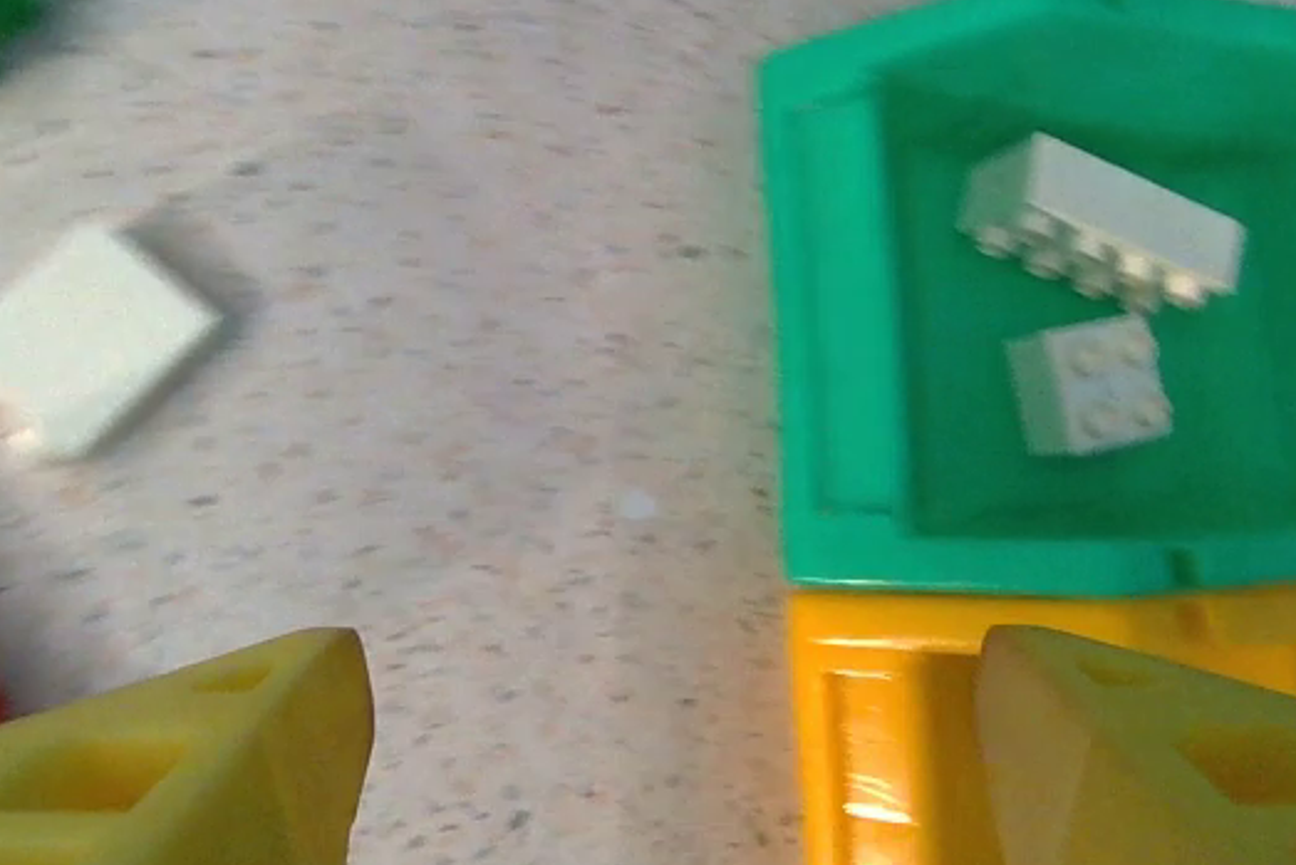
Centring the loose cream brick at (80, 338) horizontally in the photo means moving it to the right.
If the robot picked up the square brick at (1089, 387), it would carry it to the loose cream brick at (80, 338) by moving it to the left in the frame.
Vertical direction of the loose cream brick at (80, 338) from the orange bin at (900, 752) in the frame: up
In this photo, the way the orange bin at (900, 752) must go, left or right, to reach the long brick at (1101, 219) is right.
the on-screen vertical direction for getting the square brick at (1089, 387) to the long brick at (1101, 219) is up
